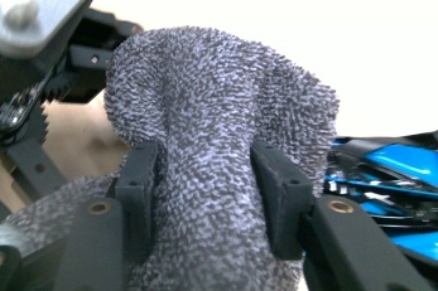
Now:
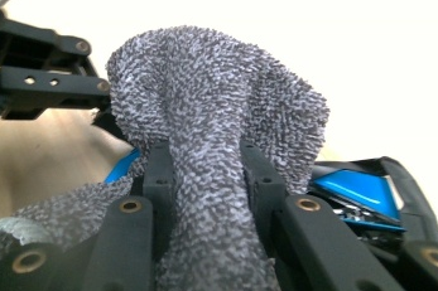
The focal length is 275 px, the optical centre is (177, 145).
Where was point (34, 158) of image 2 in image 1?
[79, 144]
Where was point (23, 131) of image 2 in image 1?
[67, 120]
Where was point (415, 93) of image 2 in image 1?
out of view
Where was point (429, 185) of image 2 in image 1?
out of view
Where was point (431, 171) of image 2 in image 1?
out of view
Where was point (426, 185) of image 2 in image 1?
out of view
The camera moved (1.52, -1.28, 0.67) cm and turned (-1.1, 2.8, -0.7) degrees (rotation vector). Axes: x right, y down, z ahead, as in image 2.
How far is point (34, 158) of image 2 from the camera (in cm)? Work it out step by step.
Match in image 1: (79, 144)
Lens distortion: small
With the camera's turn undone = (79, 144) rotated by (1.1, -2.8, 0.7) degrees = (64, 137)
Parallax in x = 64 - 34 = 30 px
Pixels from centre = 64 - 177 = -113 px
Depth = (focal length · move right - pixels from centre · move ahead) / parallax = (275 · 1.52 - (-113) · 0.67) / 30 = (418 - (-75.71)) / 30 = 493.71 / 30 = 16.5 cm
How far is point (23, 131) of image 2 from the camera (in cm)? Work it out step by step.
Match in image 1: (67, 120)
Lens distortion: small
With the camera's turn undone = (67, 120) rotated by (1.1, -2.8, 0.7) degrees = (51, 113)
Parallax in x = 51 - 23 = 28 px
Pixels from centre = 51 - 177 = -126 px
Depth = (focal length · move right - pixels from centre · move ahead) / parallax = (275 · 1.52 - (-126) · 0.67) / 28 = (418 - (-84.42)) / 28 = 502.42 / 28 = 17.9 cm
